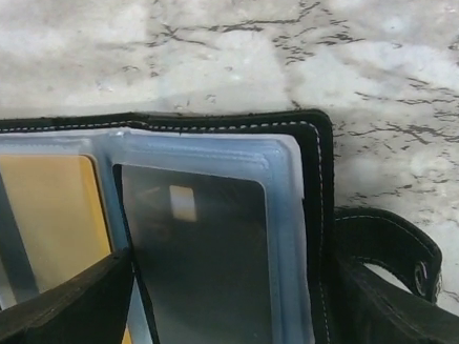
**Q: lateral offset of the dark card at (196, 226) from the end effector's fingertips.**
1.1cm left to line up with the dark card at (196, 226).

